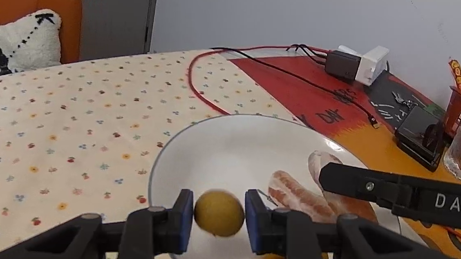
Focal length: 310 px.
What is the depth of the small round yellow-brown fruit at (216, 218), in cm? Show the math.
Physical size ≈ 2.2 cm
Edges: (209, 233), (229, 192)
Size in pixels = √((229 - 209)² + (233 - 192)²) = 46 px
Depth = focal length · physical size / size in pixels = 310 · 2.2 / 46 = 14.8 cm
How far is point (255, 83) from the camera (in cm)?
44.6
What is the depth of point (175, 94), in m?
0.38
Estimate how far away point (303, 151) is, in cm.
29.7
